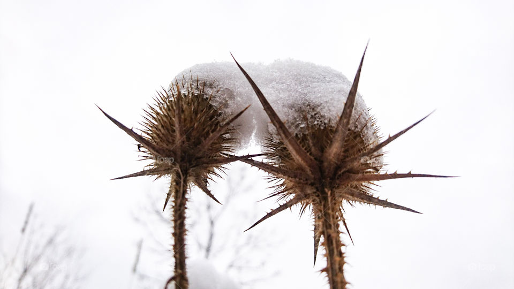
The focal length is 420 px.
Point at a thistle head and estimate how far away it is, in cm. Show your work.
Pixel: (326, 161)
Edges: (234, 60), (414, 211)
Size in the image = sqrt((414 - 234)^2 + (211 - 60)^2) = 235 px
Actual size ≈ 8.6 cm
Depth = focal length * actual size / size in the image = 420 * 8.6 / 235 = 15.4 cm
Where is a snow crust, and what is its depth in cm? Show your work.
Pixel: (282, 94)
Edges: (176, 78), (367, 111)
Size in the image = sqrt((367 - 176)^2 + (111 - 78)^2) = 194 px
Actual size ≈ 8.5 cm
Depth = focal length * actual size / size in the image = 420 * 8.5 / 194 = 18.4 cm
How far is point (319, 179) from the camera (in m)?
0.150
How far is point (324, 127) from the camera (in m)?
0.164
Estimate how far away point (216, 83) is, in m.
0.184
